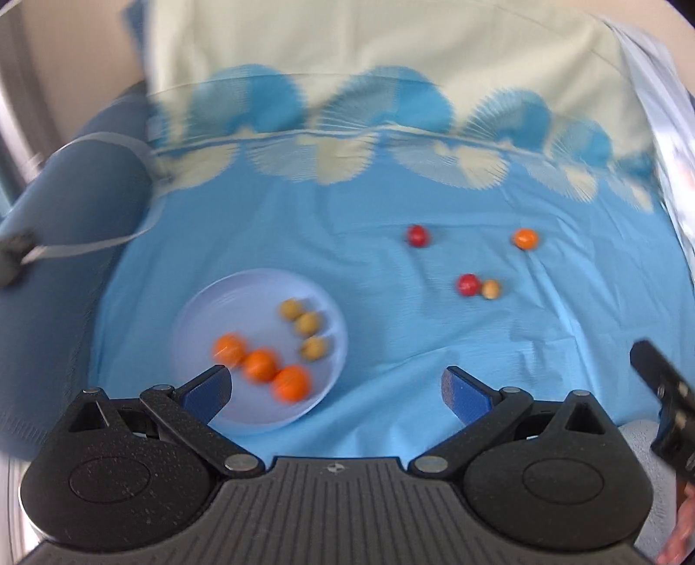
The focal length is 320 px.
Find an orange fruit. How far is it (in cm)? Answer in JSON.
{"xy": [293, 381], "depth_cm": 30.5}
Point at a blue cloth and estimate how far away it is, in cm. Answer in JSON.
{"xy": [607, 279], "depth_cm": 42.2}
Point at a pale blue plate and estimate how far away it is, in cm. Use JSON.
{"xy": [242, 303], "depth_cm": 38.1}
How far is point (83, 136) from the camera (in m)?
0.390
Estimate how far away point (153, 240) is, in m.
0.449
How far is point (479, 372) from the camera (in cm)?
33.2
